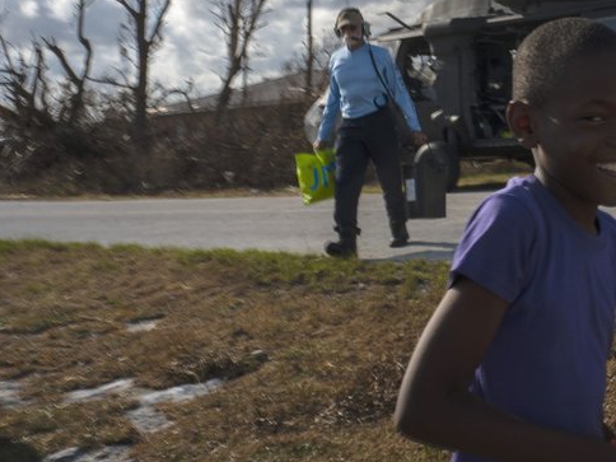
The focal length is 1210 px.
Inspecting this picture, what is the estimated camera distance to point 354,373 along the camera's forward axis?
601 cm

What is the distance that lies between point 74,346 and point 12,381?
563 millimetres

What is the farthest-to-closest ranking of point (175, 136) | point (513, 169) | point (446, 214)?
point (175, 136) > point (513, 169) > point (446, 214)

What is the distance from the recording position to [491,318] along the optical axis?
6.56 feet

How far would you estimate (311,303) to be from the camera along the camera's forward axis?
24.6 feet

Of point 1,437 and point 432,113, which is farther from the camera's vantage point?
point 432,113

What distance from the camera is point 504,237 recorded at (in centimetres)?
201

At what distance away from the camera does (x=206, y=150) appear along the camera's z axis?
24.2 meters

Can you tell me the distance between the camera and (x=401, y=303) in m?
7.07

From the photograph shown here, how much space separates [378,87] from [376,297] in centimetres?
238

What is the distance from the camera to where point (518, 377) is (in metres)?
2.09

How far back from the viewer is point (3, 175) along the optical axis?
27656 millimetres

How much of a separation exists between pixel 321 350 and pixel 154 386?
90 cm

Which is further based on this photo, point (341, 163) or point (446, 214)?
point (446, 214)

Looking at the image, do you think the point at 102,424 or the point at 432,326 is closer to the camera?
the point at 432,326

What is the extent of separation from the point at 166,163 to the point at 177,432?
19080mm

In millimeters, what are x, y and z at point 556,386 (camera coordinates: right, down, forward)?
(435, 271, 2106)

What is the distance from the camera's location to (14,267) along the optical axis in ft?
34.3

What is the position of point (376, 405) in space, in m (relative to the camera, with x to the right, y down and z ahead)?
(0.32, 0.81, 5.66)

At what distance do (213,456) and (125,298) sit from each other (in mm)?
3436

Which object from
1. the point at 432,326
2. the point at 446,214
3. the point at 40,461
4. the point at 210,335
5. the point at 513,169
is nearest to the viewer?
the point at 432,326

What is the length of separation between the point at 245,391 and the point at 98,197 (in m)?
17.3

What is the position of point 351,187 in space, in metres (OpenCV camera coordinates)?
(0.33, -0.33, 9.15)
